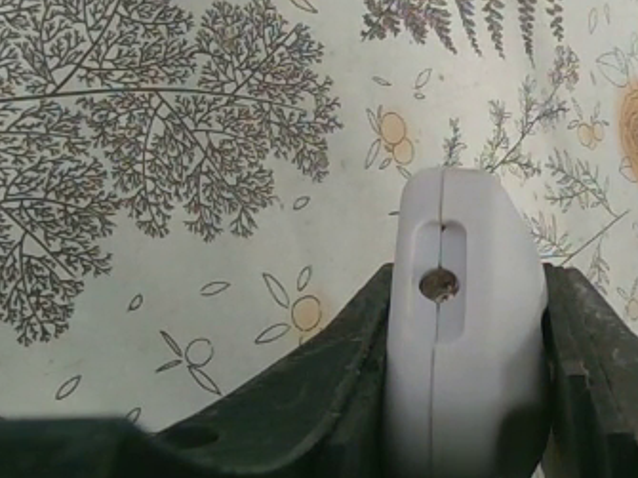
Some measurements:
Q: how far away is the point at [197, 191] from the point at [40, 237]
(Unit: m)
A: Estimated: 0.036 m.
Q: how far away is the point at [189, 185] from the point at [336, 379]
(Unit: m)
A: Estimated: 0.112 m.
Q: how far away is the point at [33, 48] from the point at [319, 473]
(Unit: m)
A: Estimated: 0.136 m.
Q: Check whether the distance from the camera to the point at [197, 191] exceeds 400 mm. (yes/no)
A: No
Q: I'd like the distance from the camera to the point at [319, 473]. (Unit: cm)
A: Somewhere near 6.8 cm.
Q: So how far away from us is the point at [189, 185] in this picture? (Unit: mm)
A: The depth is 199 mm.
